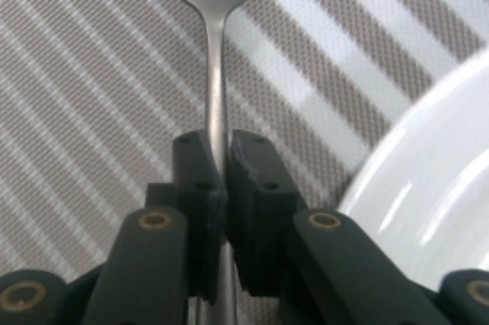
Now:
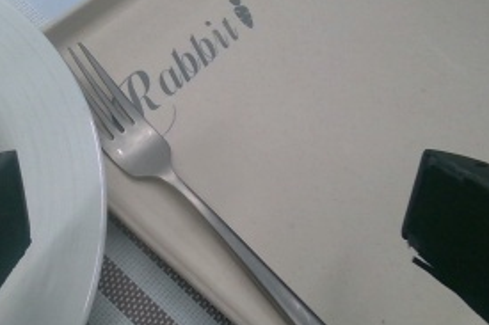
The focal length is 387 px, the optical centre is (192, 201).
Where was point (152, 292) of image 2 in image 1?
out of view
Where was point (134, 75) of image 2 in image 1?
out of view
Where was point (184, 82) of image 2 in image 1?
out of view
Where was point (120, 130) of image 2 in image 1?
out of view
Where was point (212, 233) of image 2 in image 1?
out of view
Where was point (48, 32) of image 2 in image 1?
out of view
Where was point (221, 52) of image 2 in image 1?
out of view
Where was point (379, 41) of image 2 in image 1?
out of view
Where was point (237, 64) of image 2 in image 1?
out of view
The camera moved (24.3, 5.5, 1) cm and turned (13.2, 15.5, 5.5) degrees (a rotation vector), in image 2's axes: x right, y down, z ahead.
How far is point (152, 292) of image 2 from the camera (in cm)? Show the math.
Match in image 1: out of view, so can't triangulate
Depth ≈ 15.3 cm
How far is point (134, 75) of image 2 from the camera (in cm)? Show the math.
Match in image 1: out of view, so can't triangulate
Depth ≈ 17.9 cm
